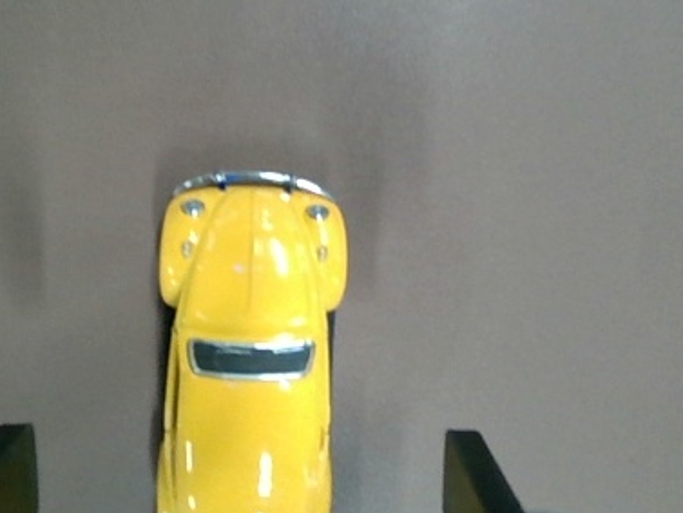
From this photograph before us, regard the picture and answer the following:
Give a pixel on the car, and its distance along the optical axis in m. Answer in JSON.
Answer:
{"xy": [247, 377], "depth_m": 0.165}

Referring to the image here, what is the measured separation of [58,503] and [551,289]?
5.91 inches

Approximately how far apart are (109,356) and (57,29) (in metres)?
0.087

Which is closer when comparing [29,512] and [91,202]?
[29,512]

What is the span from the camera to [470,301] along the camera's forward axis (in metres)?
0.201

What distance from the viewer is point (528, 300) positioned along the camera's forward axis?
203 mm

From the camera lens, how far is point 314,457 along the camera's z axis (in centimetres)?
17.4

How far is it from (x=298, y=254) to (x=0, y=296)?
0.265 feet

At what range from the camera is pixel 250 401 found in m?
0.166

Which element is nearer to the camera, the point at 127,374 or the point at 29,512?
the point at 29,512

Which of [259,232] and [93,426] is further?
[93,426]

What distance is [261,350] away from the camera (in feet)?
0.544

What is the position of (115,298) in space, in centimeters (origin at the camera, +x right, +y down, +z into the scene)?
(-6.1, 1.1, 18.6)

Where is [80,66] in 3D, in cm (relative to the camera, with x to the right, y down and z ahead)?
(-6.6, -4.8, 17.1)

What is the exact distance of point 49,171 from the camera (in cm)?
17.5

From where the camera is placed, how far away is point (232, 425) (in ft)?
0.544

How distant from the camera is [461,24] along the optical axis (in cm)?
18.3

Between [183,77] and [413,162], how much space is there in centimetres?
6.5
